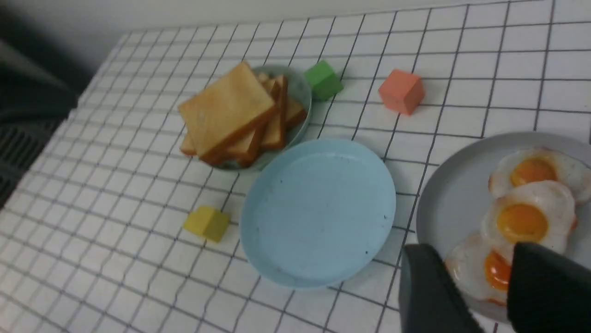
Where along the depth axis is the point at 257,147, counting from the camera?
Its depth is about 523 millimeters.

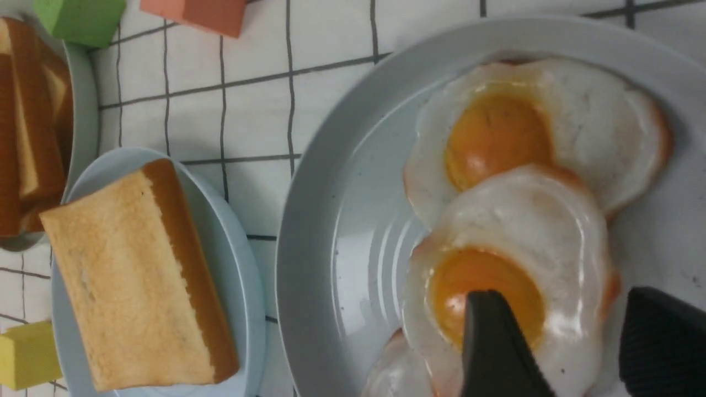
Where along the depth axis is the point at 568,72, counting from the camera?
Its depth is about 161 millimeters.

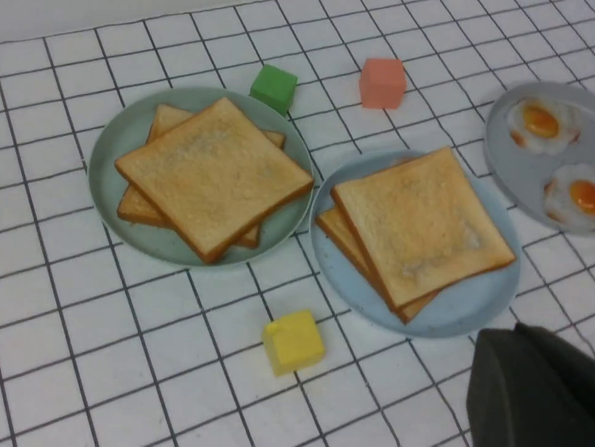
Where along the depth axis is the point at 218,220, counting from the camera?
Its depth is about 426 millimeters.

